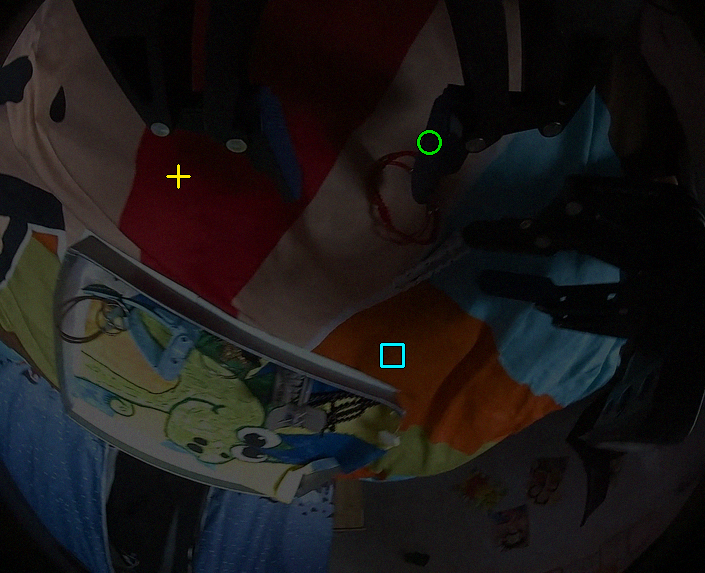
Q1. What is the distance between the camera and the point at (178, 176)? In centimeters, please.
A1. 13cm

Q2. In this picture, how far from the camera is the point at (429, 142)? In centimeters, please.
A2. 9cm

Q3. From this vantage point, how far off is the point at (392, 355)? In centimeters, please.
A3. 24cm

